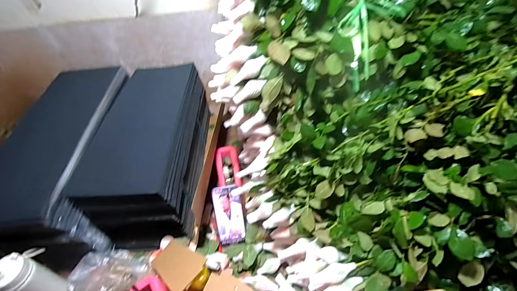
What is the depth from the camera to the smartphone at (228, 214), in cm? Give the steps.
Edges: (225, 185), (233, 243)
Physical size across the view ≈ 15.8 cm
Size in the image = √((233 − 225)² + (243 − 185)²) = 59 px
Focal length ≈ 270 px
Distance = focal length × physical size ÷ size in the image = 270 × 15.8 ÷ 59 = 72.3 cm
